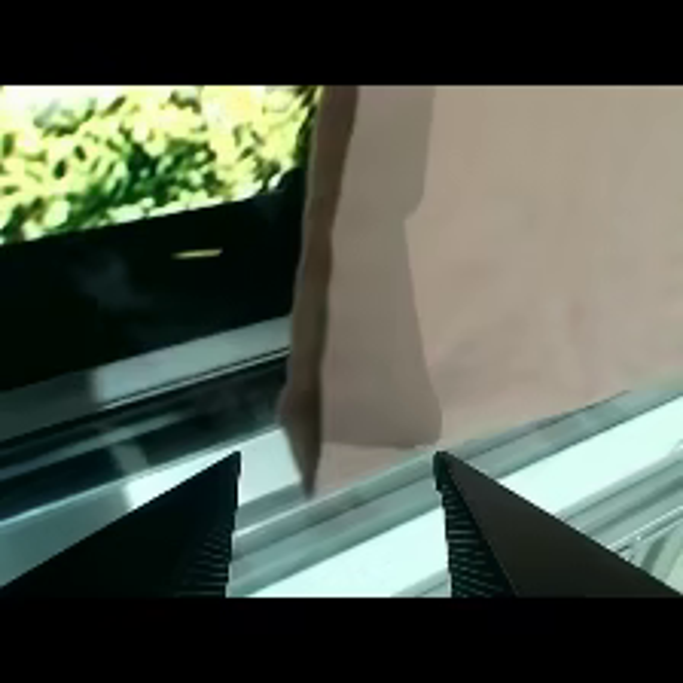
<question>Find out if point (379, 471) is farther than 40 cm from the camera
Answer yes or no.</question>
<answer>no</answer>
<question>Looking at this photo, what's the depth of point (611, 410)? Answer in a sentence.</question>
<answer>Point (611, 410) is at a depth of 27.4 cm.</answer>
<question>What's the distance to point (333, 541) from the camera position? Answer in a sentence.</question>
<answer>Point (333, 541) sits 23.3 cm from the camera.</answer>
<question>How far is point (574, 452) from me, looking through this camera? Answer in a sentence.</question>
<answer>The camera is separated from point (574, 452) by 27.8 cm.</answer>
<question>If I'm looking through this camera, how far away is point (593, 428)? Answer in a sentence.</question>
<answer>The camera sees point (593, 428) at a depth of 27.5 cm.</answer>
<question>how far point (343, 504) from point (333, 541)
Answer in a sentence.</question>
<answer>The real-world distance between point (343, 504) and point (333, 541) is approximately 1.6 cm.</answer>
